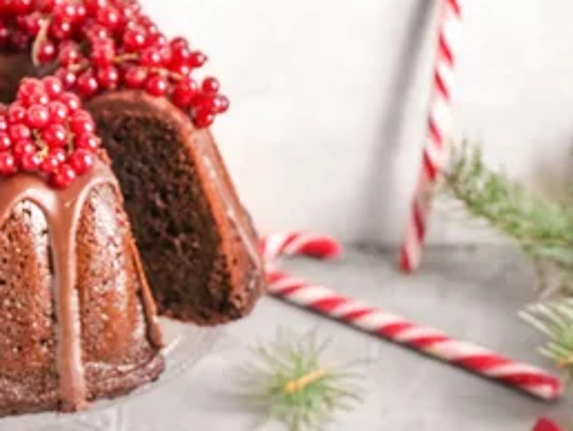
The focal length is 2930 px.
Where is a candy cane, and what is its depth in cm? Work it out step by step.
Location: (391, 321)
Edges: (263, 247), (556, 398)
Apparent size = √((556 - 263)² + (398 - 247)²) = 330 px
Actual size ≈ 14.5 cm
Depth = focal length × actual size / apparent size = 2930 × 14.5 / 330 = 128.7 cm
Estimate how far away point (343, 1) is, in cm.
129.8
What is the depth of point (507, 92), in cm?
133.1
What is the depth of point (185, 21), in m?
1.30
